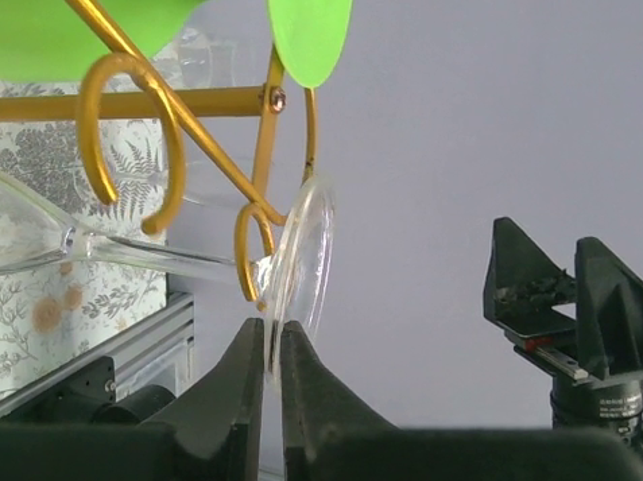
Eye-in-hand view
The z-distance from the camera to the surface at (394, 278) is 28.5 inches.
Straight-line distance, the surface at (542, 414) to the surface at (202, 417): 28.5 inches.
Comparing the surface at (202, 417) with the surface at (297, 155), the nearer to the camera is the surface at (202, 417).
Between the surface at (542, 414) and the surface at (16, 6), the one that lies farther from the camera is the surface at (542, 414).
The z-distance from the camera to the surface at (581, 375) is 13.5 inches.
